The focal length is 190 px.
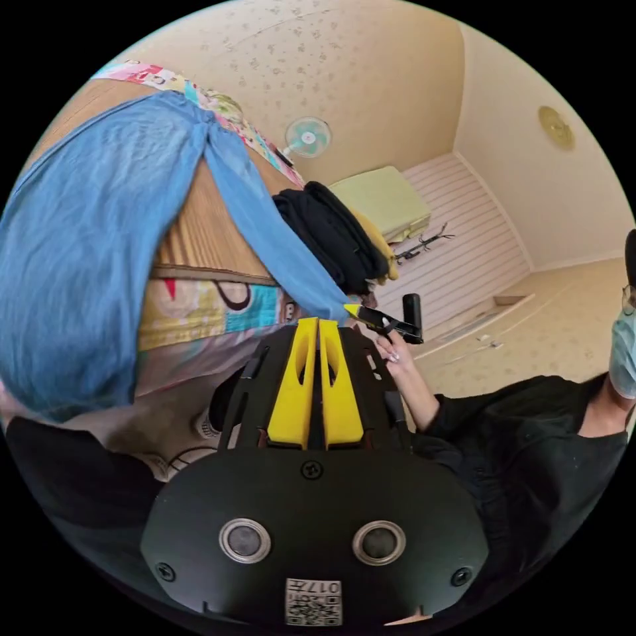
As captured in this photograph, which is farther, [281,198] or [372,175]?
[372,175]

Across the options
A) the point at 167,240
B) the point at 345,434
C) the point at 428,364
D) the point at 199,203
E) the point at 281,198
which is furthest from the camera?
the point at 428,364

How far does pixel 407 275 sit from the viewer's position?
220.7 cm

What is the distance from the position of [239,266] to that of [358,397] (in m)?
0.228

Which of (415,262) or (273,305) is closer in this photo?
(273,305)

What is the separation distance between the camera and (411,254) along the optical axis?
206.1 cm

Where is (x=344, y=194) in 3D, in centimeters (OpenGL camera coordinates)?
(27.6, 151.4, -185.9)

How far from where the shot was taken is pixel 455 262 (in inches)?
76.99

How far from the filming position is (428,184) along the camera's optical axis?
1.873 metres

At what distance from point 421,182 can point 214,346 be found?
3008 mm

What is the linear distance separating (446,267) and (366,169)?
5.179ft

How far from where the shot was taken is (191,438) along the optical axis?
0.516 meters

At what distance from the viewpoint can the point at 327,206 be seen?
1.754 ft

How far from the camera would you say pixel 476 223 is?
175.1 cm

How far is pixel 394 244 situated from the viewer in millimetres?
2167

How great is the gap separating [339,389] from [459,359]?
1.464 metres

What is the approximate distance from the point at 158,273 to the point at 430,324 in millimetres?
2627

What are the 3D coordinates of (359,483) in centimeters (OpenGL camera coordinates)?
(1.1, -4.6, -4.2)

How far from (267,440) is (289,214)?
558 mm

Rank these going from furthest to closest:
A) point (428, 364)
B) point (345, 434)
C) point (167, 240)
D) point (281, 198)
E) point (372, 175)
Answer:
1. point (372, 175)
2. point (428, 364)
3. point (281, 198)
4. point (167, 240)
5. point (345, 434)

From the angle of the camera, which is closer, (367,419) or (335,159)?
(367,419)

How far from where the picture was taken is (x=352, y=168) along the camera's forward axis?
1.704m

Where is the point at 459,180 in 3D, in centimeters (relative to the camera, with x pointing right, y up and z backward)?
(192.2, 200.9, -169.2)
